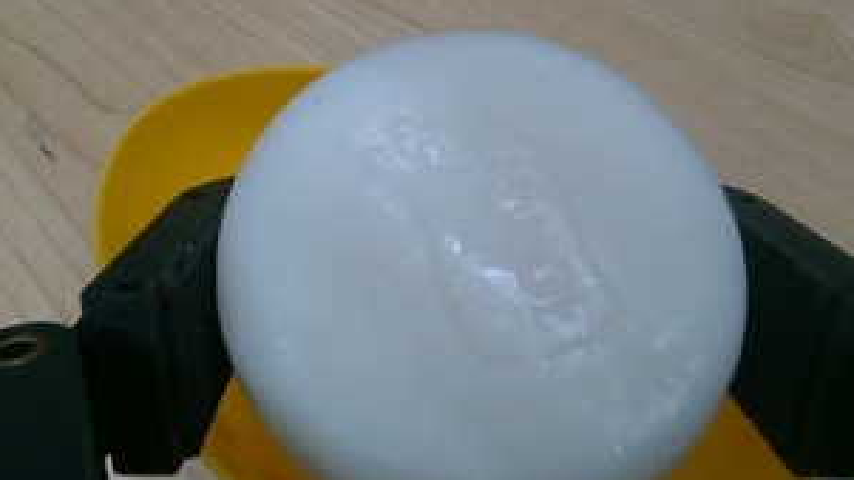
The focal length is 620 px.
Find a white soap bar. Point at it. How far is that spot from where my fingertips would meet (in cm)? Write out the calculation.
Where the fingertips would meet: pixel (459, 231), depth ~ 11.2 cm
White soap bar: pixel (483, 268), depth ~ 6.1 cm
Ahead = object depth - fingertip depth = 6.1 - 11.2 = -5.1 cm
Right of the fingertips ~ -0.2 cm
Down from the fingertips ~ 0.1 cm
Straight-line distance = sqrt(ahead**2 + right**2 + down**2) = sqrt((-5.1)**2 + (-0.2)**2 + 0.1**2) = 5.1 cm
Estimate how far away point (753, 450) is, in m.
0.081
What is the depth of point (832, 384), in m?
0.066
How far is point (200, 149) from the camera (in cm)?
12.2
